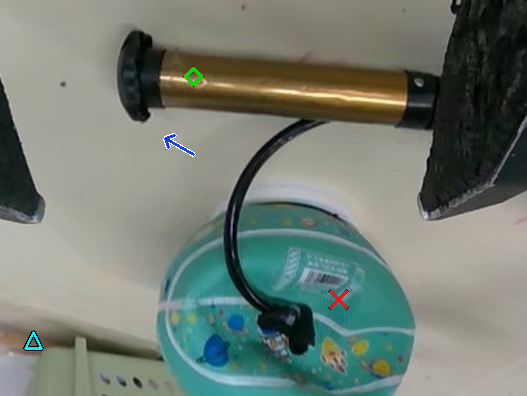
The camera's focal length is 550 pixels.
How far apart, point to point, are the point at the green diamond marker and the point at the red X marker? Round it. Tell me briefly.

The distance is about 7in.

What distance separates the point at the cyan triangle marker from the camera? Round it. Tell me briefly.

The point at the cyan triangle marker sits about 25in away.

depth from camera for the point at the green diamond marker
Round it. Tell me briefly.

The depth is 11in.

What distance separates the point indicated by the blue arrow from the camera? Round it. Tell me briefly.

14in from the camera.

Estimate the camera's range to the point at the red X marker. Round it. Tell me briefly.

It's about 14in away.

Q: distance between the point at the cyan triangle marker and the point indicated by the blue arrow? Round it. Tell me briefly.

I get 16in.

